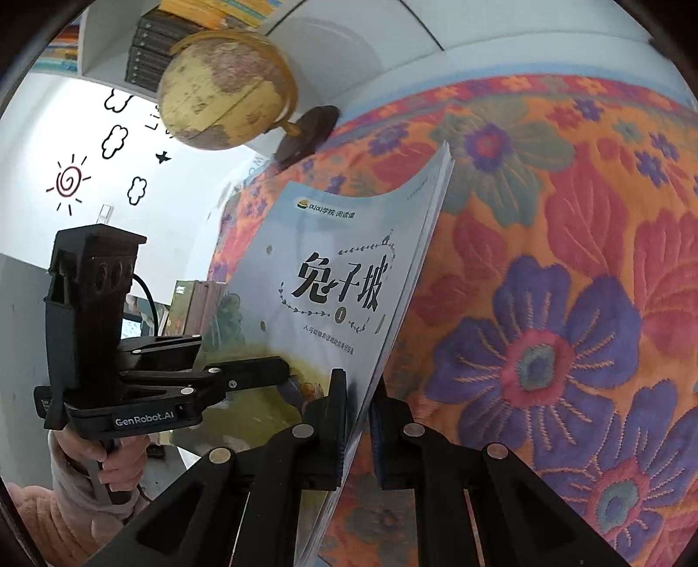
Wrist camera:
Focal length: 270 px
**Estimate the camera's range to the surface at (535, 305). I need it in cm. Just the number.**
11.3

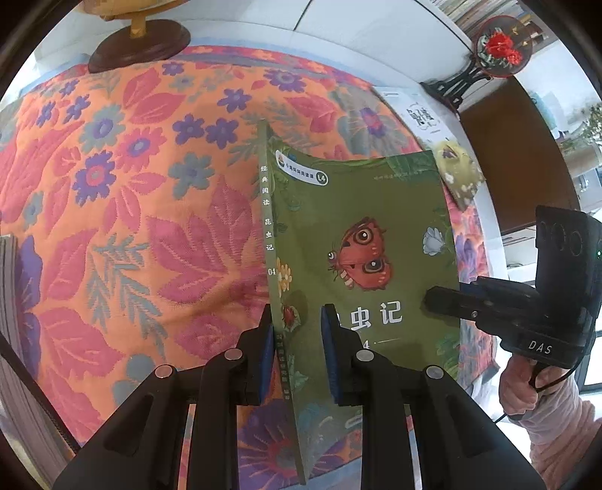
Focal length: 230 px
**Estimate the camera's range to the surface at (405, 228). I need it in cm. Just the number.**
16.6

